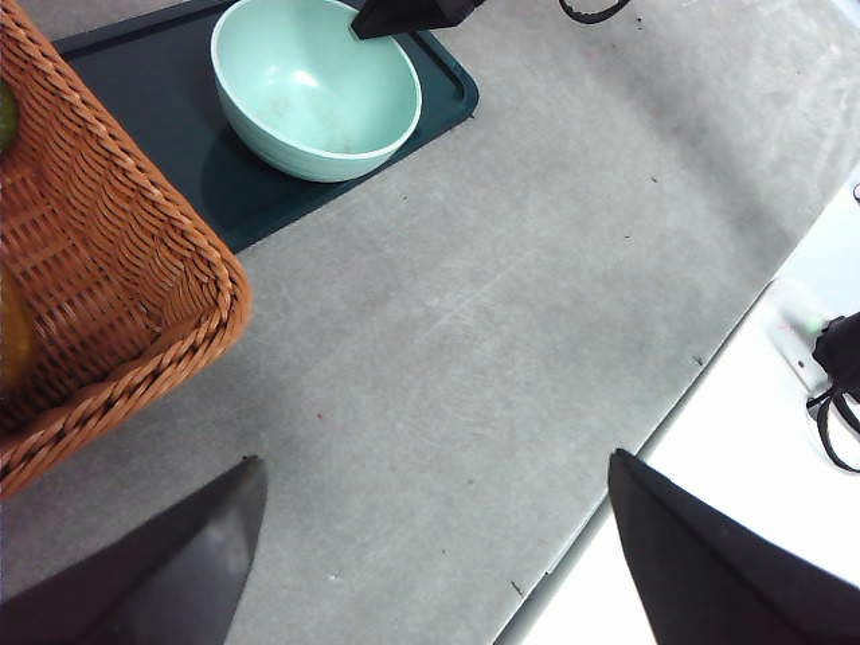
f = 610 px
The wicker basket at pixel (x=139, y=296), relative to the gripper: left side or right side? Left.
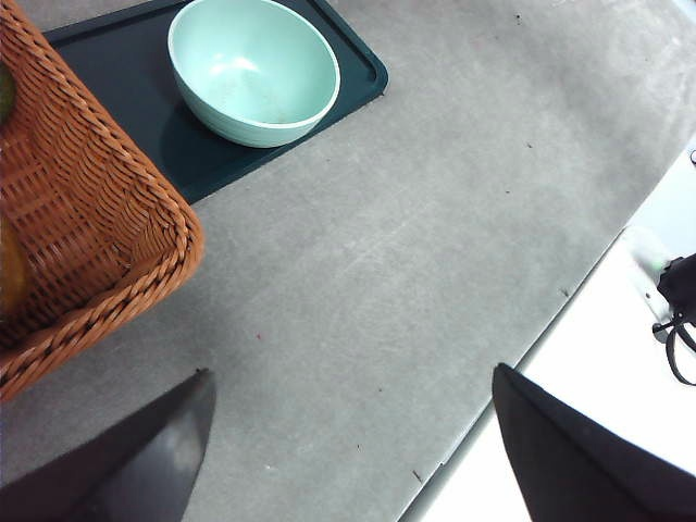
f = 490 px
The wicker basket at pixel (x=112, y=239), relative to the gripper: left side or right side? Left.
